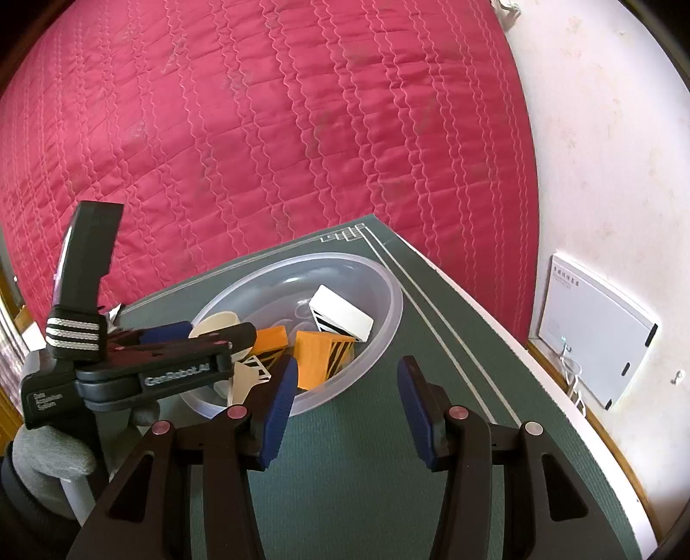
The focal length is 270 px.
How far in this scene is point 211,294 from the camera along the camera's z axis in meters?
0.394

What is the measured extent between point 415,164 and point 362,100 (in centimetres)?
17.0

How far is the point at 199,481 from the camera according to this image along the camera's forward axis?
0.133 meters

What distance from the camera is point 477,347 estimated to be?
18.6 cm

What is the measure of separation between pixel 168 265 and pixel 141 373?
500mm

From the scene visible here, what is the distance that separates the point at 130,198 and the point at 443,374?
63.1 cm

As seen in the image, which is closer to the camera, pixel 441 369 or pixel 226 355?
pixel 226 355

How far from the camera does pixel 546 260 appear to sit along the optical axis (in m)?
0.633

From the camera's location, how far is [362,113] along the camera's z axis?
1.389ft

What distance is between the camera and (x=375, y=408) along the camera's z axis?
0.550 ft

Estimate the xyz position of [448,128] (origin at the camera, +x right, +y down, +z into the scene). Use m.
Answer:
(0.216, -0.344, 0.454)

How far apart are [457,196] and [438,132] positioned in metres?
0.147

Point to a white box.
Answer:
[595,332]

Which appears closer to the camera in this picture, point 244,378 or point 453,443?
point 453,443

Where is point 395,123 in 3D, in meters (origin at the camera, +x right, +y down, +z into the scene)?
(0.098, -0.330, 0.440)

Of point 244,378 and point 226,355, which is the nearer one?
point 226,355

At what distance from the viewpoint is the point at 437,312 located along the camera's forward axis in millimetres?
236

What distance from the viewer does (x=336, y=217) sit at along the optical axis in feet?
1.690
